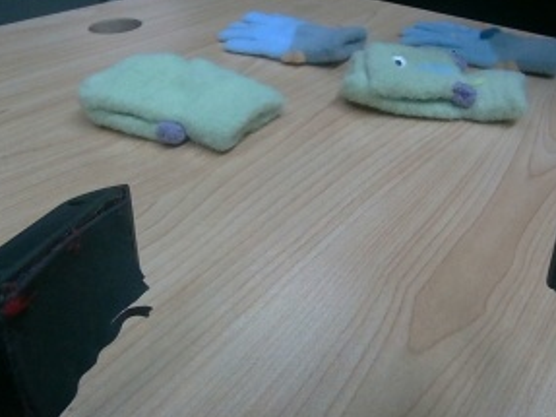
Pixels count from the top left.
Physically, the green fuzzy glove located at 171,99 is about 116 mm in length.
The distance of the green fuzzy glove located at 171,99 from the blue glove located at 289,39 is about 144 mm.
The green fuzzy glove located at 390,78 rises 26 mm from the table.
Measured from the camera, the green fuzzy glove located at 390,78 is 258 mm away.
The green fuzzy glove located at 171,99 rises 26 mm from the table.
